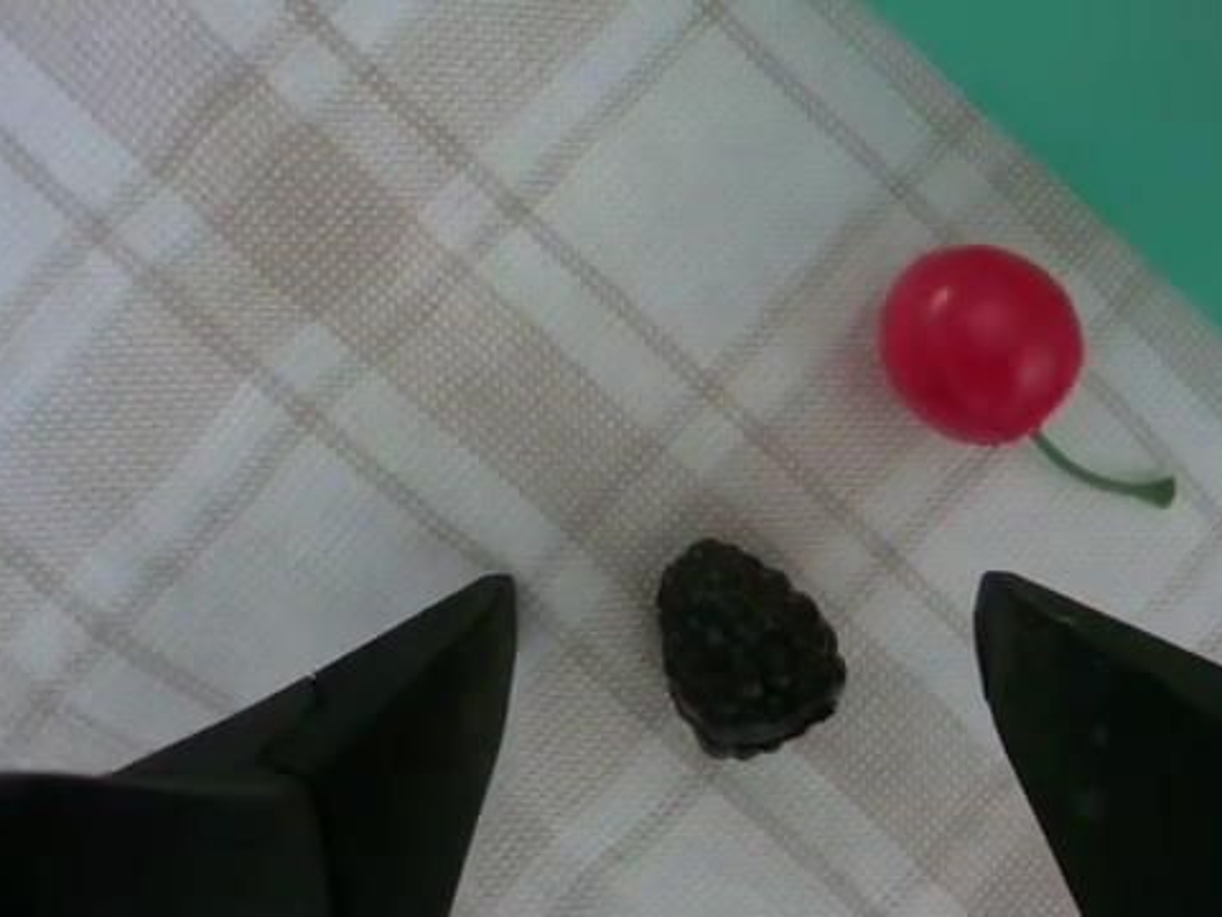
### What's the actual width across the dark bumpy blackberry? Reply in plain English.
About 2.1 centimetres, judging by the image.

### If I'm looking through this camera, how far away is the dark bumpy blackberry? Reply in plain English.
Its depth is about 10.0 centimetres.

